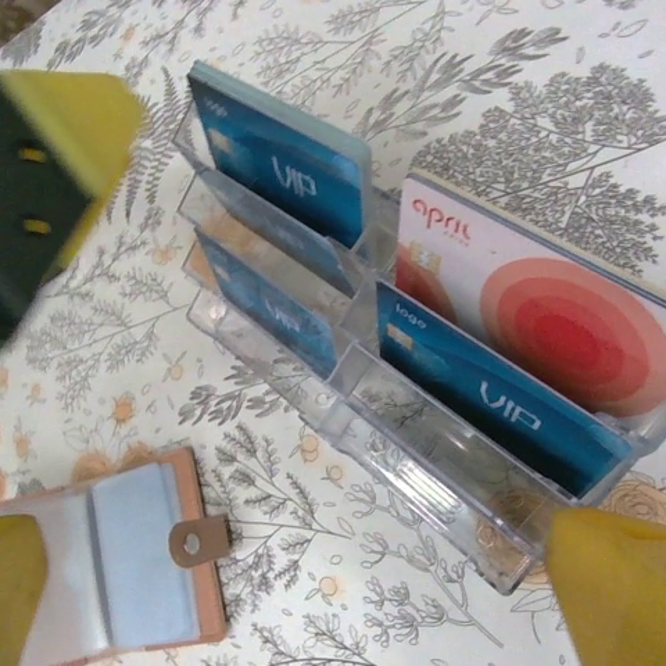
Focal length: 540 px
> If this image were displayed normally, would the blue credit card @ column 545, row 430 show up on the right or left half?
Right.
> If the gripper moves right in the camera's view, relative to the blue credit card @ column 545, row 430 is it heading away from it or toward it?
Toward it.
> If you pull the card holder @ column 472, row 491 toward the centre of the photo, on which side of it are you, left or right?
Left.
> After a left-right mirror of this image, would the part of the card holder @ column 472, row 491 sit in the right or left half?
Left.
